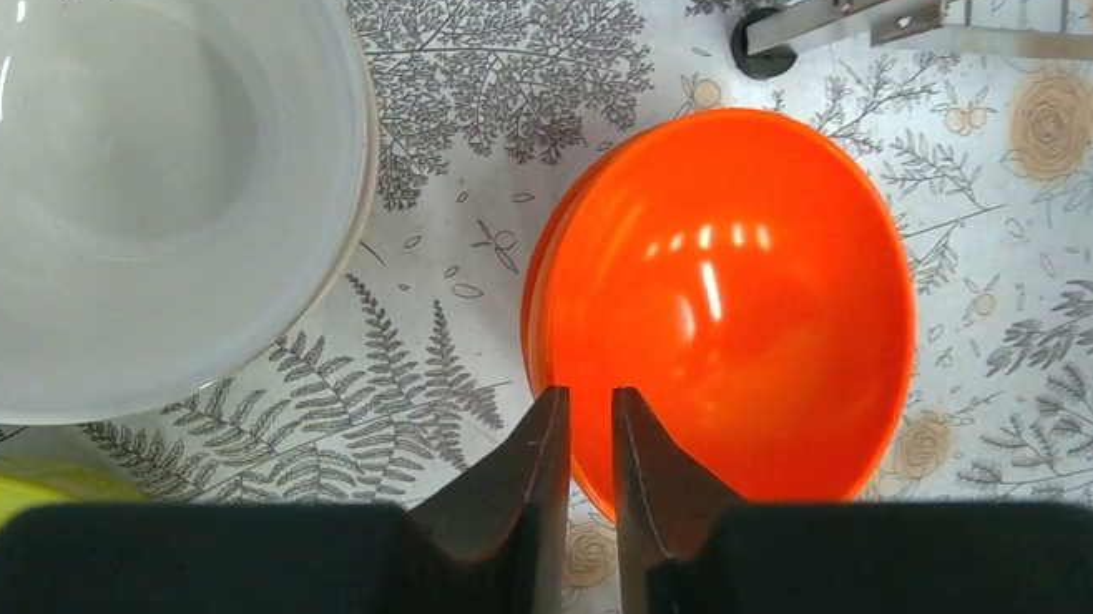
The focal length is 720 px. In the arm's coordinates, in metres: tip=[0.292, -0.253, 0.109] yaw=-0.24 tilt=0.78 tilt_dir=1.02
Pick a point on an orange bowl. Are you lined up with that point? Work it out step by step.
Orange bowl: at (721, 294)
Where the gripper would land if lowered vertically: (556, 358)
Error right in the picture ~ 0.052 m
Error up in the picture ~ 0.014 m
Picture right, in the arm's axes = (cos(yaw), sin(yaw)) = (cos(-0.24), sin(-0.24)) = (0.971, -0.238)
Picture up, in the arm's axes = (-sin(yaw), cos(yaw)) = (0.238, 0.971)
Move = error right * picture right + error up * picture up = 0.052 * (0.971, -0.238) + 0.014 * (0.238, 0.971) = (0.054, 0.001) m
Target = tip + move = (0.292, -0.253) + (0.054, 0.001) = (0.346, -0.252) m
Length of the move = sqrt(0.054**2 + 0.001**2) = 0.054 m
Lined up (within 0.02 m)? 0.054 >= 0.02, so no
